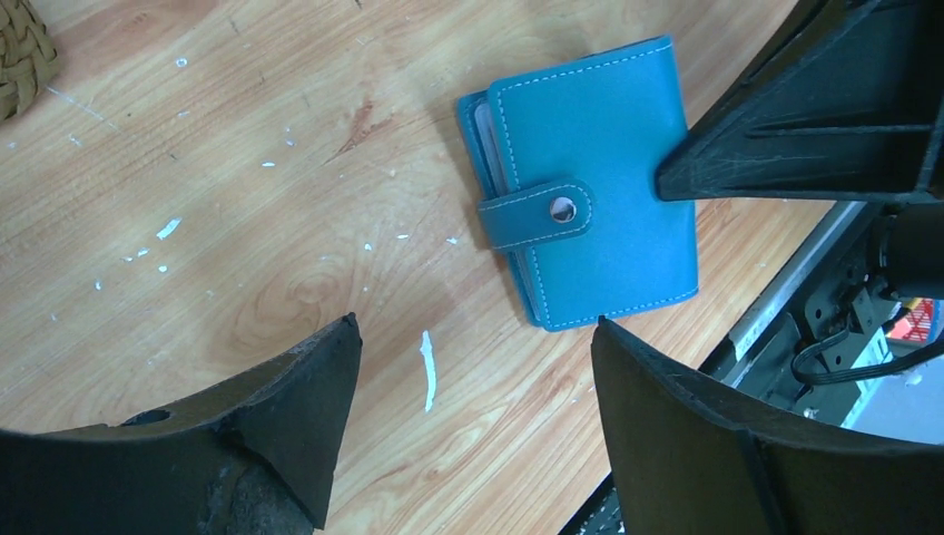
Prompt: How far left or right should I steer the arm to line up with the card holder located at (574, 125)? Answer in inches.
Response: 1.4 inches to the right

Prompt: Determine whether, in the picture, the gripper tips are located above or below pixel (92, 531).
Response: above

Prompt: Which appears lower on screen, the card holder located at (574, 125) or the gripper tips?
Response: the gripper tips

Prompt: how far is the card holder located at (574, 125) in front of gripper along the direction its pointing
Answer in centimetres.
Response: approx. 7.0 centimetres

